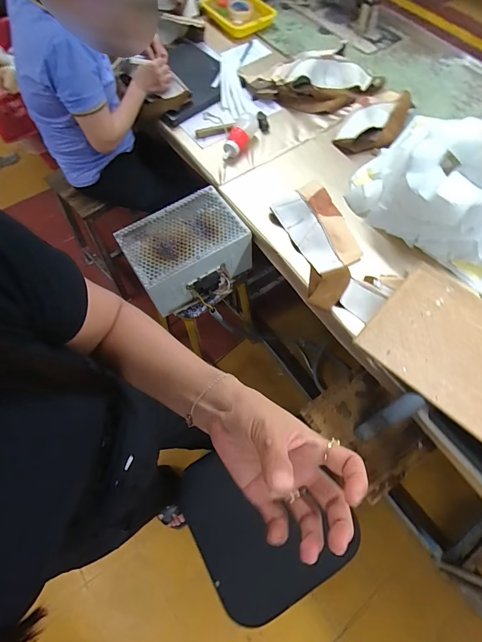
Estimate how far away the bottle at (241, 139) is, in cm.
97.4
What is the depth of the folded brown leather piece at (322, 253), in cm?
82.0
